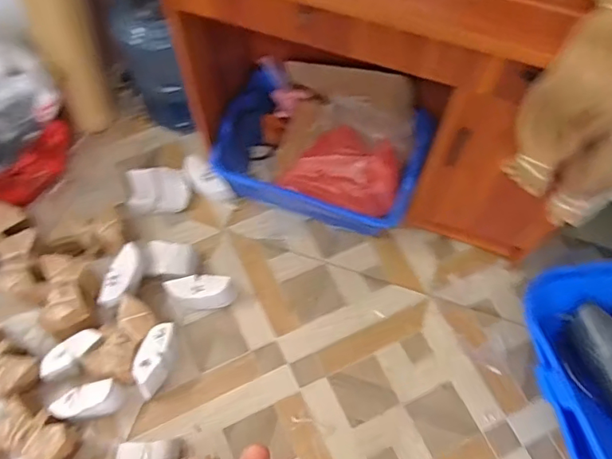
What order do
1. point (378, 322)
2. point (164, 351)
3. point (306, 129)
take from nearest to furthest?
1. point (164, 351)
2. point (378, 322)
3. point (306, 129)

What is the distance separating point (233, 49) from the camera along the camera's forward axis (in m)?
1.420

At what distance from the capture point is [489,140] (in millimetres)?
1053

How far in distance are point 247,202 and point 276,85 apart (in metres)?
0.349

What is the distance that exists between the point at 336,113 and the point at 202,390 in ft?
2.747

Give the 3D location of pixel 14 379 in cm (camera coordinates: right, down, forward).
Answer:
(-68.8, 35.5, 122.4)

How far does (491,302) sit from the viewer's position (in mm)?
1459

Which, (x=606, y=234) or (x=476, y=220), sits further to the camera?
(x=606, y=234)

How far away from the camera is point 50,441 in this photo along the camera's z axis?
1165 millimetres

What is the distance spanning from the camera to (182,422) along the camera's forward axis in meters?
1.278

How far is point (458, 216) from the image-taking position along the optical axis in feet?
4.319

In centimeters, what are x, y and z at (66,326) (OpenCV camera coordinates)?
(-60.6, 24.5, 131.7)

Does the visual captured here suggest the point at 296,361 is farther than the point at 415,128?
No

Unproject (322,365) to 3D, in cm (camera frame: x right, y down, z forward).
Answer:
(4.2, 34.8, 132.8)

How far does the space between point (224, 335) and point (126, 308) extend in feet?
0.847

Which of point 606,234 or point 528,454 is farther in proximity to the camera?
point 606,234

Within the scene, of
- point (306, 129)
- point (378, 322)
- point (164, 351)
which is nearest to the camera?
point (164, 351)

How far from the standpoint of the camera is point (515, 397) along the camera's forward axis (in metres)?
1.307

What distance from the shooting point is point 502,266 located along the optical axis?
1.476 metres

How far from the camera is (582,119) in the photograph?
0.825 meters

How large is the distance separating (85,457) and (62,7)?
3.695ft

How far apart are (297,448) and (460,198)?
713mm

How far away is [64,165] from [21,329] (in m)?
0.499
